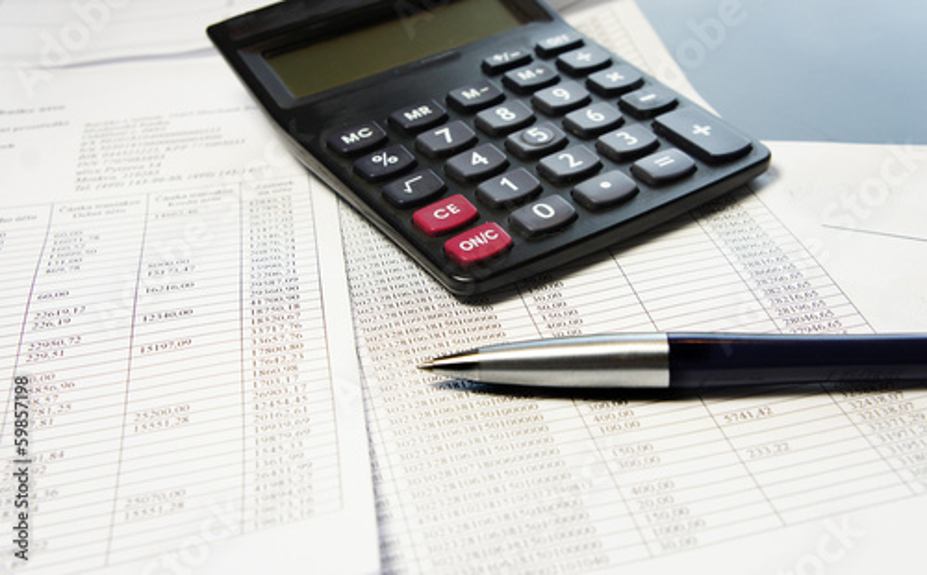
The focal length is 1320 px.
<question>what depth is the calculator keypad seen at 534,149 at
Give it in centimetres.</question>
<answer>25.1</answer>
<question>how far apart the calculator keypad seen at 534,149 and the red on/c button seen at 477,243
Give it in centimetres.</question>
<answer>2.9</answer>
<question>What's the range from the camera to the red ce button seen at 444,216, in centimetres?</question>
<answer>23.8</answer>
